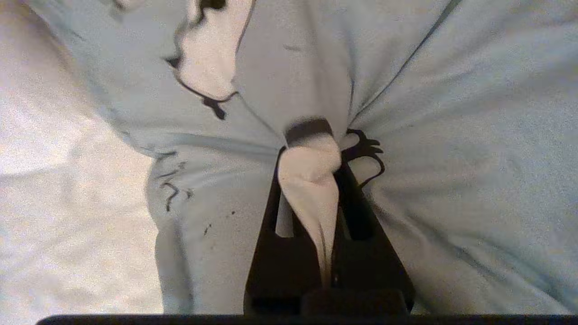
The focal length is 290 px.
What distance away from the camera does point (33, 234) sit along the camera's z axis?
382 millimetres

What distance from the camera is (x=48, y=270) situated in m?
0.35

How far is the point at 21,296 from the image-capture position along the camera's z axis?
34.2 cm

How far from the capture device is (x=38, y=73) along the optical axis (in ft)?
1.40

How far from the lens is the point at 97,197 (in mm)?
393

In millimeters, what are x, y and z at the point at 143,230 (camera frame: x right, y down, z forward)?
(-176, 79, 354)

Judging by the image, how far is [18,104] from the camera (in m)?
0.41

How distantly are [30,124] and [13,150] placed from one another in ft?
0.14

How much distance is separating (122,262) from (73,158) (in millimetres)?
199

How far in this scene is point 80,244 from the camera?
1.188 feet

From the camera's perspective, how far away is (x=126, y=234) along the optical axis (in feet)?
1.17

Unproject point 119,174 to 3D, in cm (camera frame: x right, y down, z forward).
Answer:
(-23.4, 1.3, 40.3)

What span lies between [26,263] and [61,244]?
0.147 ft

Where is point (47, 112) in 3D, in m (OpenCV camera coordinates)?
(-0.350, -0.077, 0.419)

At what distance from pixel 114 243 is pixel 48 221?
116 mm

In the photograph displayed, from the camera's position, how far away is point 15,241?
38.2 centimetres
